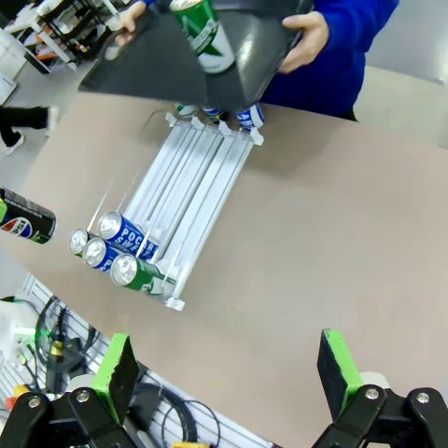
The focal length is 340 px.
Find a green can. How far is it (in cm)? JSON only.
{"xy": [132, 273], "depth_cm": 50.4}
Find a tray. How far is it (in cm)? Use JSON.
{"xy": [179, 81], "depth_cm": 50.1}
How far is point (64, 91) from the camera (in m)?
2.576
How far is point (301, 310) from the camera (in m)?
0.540
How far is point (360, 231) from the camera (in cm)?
55.0
